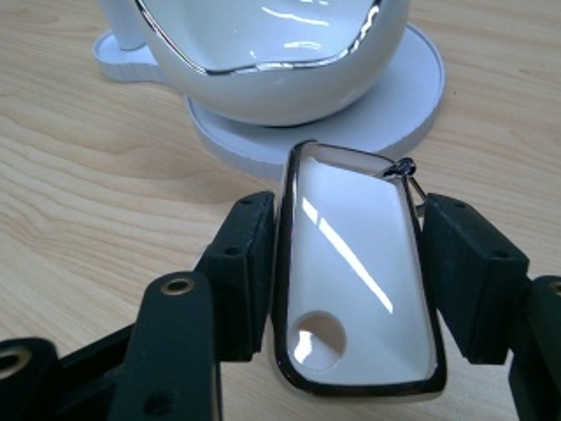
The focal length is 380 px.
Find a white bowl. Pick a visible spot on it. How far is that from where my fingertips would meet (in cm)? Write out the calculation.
Where the fingertips would meet: at (348, 232), depth ≈ 11.2 cm
White bowl: at (314, 67), depth ≈ 16.1 cm
Forward = object depth - fingertip depth = 16.1 - 11.2 = 4.9 cm
Right of the fingertips ≈ -1.0 cm
Down from the fingertips ≈ -6.7 cm
Straight-line distance = √(forward² + right² + down²) = √(4.9² + (-1.0)² + (-6.7)²) = 8.4 cm
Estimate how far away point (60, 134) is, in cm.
25.3
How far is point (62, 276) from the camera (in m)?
0.193
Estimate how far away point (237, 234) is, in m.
0.083
